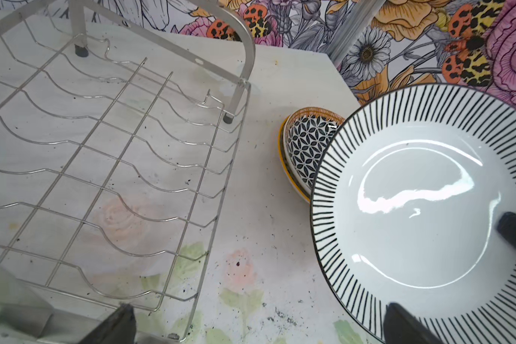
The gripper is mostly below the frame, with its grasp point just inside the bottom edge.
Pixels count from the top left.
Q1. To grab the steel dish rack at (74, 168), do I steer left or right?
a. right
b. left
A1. b. left

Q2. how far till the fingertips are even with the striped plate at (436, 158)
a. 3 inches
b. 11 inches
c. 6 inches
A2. c. 6 inches

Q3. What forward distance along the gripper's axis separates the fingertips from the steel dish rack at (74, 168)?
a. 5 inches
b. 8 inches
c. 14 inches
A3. b. 8 inches

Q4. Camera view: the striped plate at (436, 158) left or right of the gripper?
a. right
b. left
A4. a. right

